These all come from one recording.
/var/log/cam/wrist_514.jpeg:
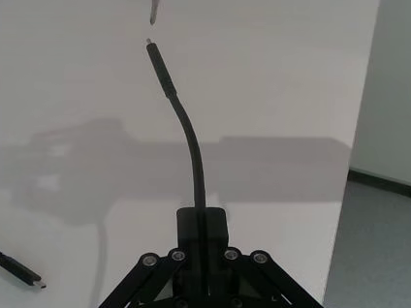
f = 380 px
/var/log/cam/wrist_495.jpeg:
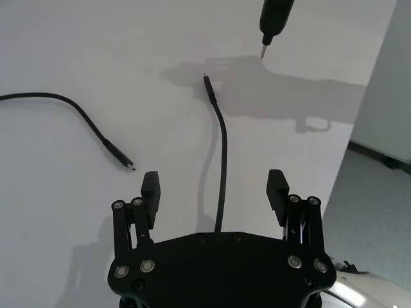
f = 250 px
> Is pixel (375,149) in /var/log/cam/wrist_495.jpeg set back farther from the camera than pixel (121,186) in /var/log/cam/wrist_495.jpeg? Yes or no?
Yes
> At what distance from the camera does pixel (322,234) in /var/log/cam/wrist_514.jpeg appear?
0.285m
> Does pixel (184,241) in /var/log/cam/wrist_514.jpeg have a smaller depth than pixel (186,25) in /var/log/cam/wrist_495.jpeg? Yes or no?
Yes
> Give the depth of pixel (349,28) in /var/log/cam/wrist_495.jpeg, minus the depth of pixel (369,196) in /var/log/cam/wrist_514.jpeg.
-1.094m
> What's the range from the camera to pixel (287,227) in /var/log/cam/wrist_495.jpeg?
0.138m
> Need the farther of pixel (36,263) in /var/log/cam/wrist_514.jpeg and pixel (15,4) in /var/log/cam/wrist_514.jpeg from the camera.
Pixel (15,4) in /var/log/cam/wrist_514.jpeg
